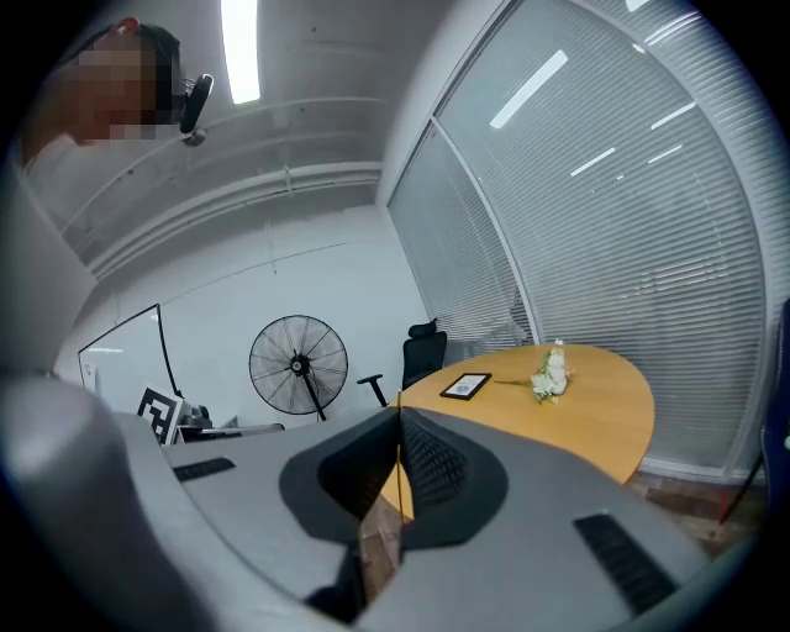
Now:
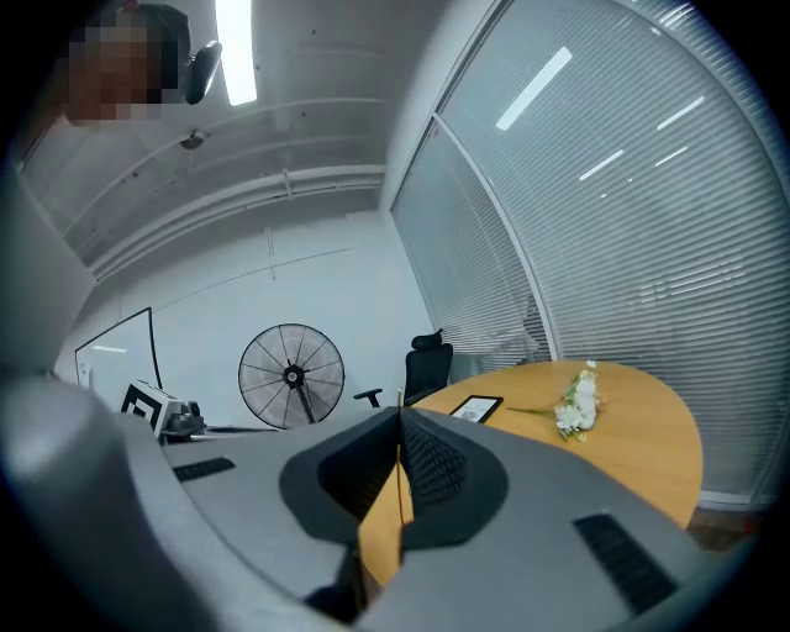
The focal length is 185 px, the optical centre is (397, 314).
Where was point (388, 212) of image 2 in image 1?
[384, 207]
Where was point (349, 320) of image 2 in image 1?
[350, 311]
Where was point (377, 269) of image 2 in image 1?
[374, 262]
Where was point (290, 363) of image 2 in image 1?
[296, 353]
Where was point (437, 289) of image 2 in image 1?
[432, 281]
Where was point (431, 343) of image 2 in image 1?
[426, 332]
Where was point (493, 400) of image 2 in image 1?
[482, 376]
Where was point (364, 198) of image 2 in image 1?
[361, 193]
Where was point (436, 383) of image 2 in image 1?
[432, 367]
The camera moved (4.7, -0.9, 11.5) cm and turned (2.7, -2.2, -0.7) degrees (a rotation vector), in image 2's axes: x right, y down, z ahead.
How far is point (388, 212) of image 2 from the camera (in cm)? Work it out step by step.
Match in image 1: (384, 207)
Lens distortion: too large to triangulate
Estimated depth ≈ 188.0 cm
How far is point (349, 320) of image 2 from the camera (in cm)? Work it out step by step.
Match in image 1: (350, 311)
Lens distortion: small
With the camera's turn undone = (350, 311) rotated by (-2.7, 2.2, 0.7) degrees = (357, 319)
Disparity in x = 357 − 349 = 8 px, too small to triangulate
Estimated depth ≈ 175.1 cm
